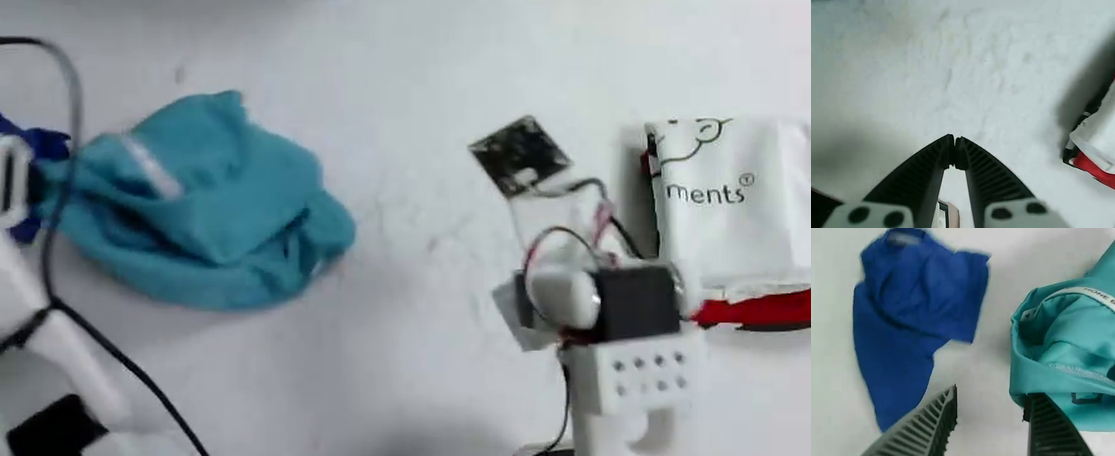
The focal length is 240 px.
Which object lies further away from the lens, the blue shirt at x=911, y=326 or point x=856, y=374? -> point x=856, y=374
Judging from the image, how far is point x=856, y=374 from the blue shirt at x=911, y=326, in millimeters? Roughly is fine. -> about 130 mm
What is the depth separation between point x=1079, y=263 and point x=838, y=252, the farther of the two, in millimeters? Roughly is fine. -> about 96 mm
Compare the depth of point x=817, y=419 and point x=965, y=355. Which is farther? -> point x=817, y=419
Depth ordering question: point x=822, y=379 in front of point x=1002, y=332 relative to the camera? Answer yes or no. -> no
what's the real distance point x=822, y=379 to point x=817, y=419
Use millimeters. Roughly is fine. -> about 56 mm
